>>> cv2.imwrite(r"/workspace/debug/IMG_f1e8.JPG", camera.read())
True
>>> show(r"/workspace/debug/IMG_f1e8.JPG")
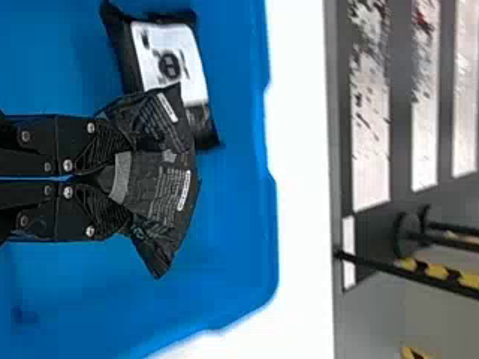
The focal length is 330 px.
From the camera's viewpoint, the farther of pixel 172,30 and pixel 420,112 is pixel 420,112.
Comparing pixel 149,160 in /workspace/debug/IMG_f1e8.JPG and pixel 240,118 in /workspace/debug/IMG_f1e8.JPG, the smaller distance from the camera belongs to pixel 149,160 in /workspace/debug/IMG_f1e8.JPG.
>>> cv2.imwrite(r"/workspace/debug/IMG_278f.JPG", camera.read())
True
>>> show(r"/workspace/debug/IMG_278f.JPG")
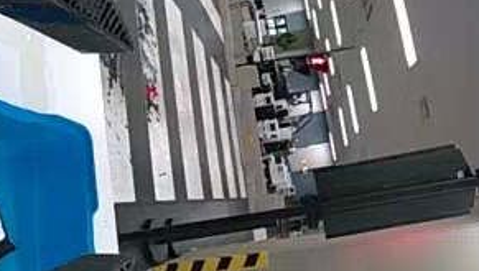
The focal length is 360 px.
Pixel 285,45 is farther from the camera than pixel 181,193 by 174.2in.
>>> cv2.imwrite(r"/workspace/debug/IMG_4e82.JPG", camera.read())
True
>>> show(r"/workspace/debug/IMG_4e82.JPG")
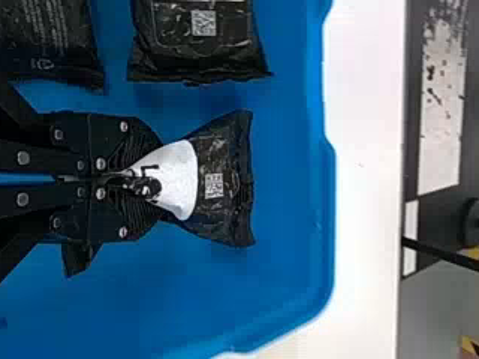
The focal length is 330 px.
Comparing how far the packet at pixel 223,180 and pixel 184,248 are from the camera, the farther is pixel 184,248.
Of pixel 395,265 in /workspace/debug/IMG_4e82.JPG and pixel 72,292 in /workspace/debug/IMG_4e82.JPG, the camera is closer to pixel 72,292 in /workspace/debug/IMG_4e82.JPG.
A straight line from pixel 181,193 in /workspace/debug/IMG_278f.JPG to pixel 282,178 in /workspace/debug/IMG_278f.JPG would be 250.2in long.
